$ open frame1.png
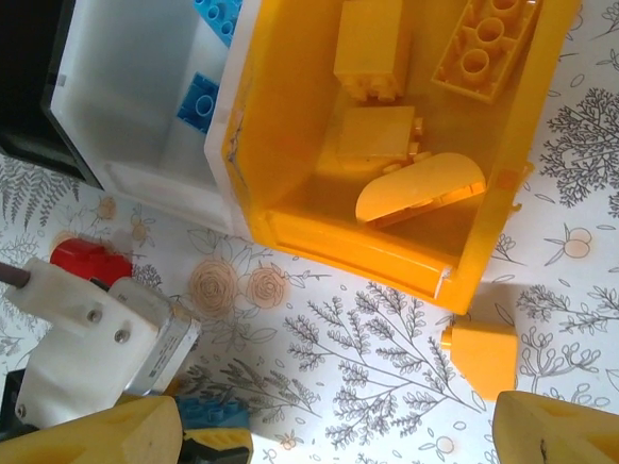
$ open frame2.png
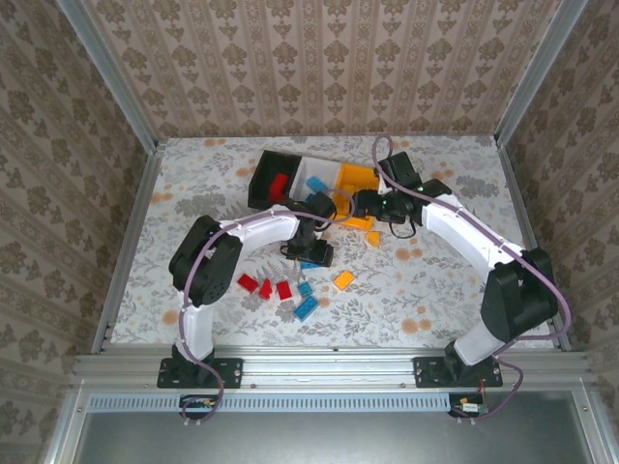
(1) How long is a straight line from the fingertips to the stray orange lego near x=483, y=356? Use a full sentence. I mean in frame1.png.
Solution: The straight-line distance between the gripper tips and the stray orange lego near x=483, y=356 is 11.8 cm.
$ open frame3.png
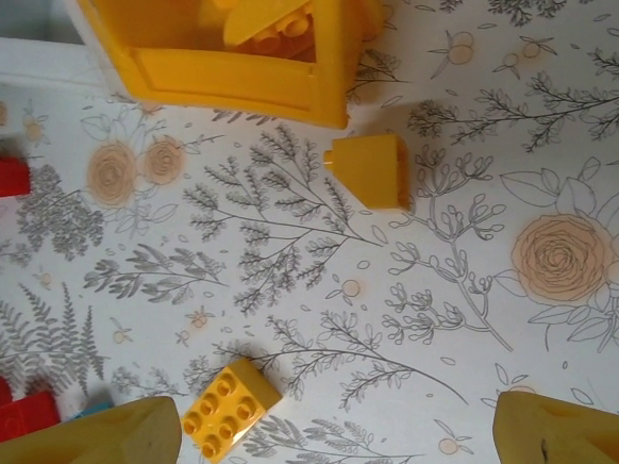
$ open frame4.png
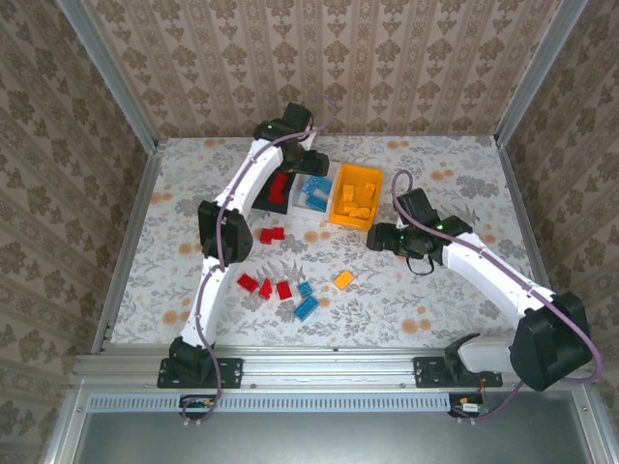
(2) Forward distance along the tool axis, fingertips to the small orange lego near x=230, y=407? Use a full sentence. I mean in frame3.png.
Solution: The fingertips would draw level with the small orange lego near x=230, y=407 after a forward move of 9.4 cm.
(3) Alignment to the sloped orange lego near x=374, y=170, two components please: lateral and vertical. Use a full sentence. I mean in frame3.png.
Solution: Getting the TCP in line with the sloped orange lego near x=374, y=170 takes 1.8 cm to the right and 3.0 cm up.
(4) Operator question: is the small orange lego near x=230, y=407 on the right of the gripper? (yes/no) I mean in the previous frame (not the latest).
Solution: No
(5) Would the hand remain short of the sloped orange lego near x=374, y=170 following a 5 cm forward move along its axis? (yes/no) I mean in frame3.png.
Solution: Yes
